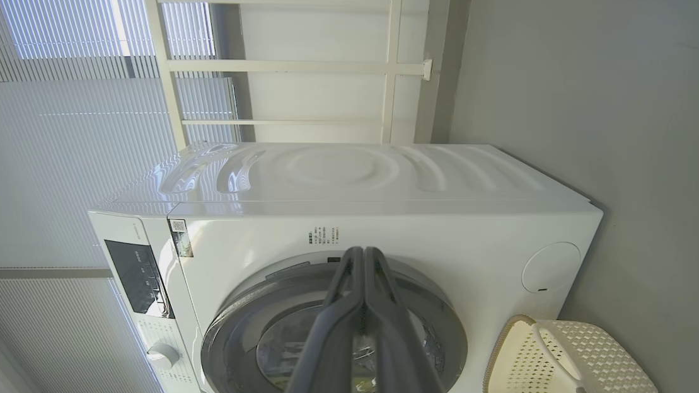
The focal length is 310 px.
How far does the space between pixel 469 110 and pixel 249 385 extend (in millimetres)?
958

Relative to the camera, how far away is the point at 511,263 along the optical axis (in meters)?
0.495

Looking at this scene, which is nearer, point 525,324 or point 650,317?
point 650,317

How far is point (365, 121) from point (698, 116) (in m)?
0.866

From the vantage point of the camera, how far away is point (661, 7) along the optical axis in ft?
1.287

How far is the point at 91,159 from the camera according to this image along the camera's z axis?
112.1 centimetres

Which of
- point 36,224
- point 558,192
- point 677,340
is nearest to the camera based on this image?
point 677,340

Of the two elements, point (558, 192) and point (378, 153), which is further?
point (378, 153)

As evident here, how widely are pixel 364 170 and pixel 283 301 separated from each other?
0.271 meters

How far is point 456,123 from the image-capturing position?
44.17 inches

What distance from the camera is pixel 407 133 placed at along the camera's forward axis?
1193 mm

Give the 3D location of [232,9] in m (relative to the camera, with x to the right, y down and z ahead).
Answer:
(-0.382, -0.612, 1.020)

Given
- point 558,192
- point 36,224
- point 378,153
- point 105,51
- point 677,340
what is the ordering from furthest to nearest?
point 36,224, point 105,51, point 378,153, point 558,192, point 677,340

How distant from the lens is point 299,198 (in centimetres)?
48.1

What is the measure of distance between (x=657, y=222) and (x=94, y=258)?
1718 mm

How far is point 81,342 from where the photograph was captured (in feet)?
4.622

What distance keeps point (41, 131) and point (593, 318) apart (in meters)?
1.663

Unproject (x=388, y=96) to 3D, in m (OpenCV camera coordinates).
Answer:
(0.136, -0.347, 1.081)

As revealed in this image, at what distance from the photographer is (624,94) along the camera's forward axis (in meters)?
0.458

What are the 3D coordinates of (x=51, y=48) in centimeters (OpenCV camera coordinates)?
(-96.4, -48.0, 98.3)

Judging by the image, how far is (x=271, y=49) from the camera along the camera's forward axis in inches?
42.19

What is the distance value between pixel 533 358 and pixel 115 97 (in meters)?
1.405

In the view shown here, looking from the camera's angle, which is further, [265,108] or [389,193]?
[265,108]
